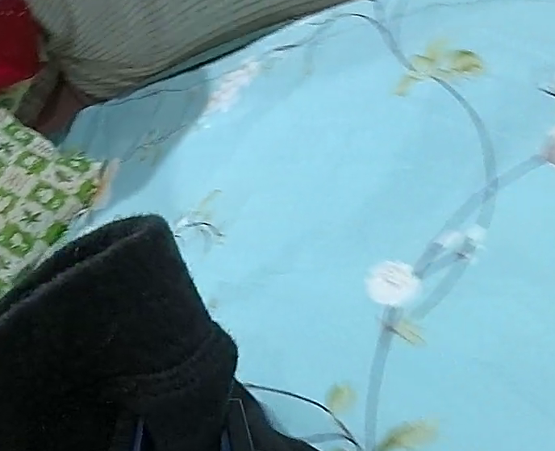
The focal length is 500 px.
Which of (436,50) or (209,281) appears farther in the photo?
(209,281)

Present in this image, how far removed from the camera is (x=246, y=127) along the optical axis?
0.45 metres

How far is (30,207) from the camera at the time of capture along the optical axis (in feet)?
1.93

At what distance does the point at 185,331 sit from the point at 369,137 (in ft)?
0.87

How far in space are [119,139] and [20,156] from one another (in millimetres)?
142

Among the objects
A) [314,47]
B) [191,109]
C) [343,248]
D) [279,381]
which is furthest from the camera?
[191,109]

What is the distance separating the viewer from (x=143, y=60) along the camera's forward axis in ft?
2.07

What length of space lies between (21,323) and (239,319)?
24.1cm

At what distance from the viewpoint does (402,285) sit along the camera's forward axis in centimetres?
27.4

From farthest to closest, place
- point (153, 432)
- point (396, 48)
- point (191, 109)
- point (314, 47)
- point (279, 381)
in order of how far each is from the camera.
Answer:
1. point (191, 109)
2. point (314, 47)
3. point (396, 48)
4. point (279, 381)
5. point (153, 432)

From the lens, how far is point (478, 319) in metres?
0.23

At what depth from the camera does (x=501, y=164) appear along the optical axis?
278mm

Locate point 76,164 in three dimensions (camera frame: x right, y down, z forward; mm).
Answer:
(-274, -89, 645)

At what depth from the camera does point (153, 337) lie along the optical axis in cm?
10.8

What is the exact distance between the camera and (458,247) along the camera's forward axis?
0.879 ft

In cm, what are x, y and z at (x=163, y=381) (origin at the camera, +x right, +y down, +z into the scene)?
(-2.5, 3.5, 10.6)

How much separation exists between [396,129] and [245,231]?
138 millimetres

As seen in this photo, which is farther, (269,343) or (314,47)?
(314,47)

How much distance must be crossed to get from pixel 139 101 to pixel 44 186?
6.80 inches

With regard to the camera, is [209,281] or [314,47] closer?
[209,281]

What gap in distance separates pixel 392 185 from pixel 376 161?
0.03 metres

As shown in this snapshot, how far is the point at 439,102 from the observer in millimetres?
319

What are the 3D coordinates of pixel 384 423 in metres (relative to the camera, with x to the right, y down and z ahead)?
(0.055, 0.094, 0.227)
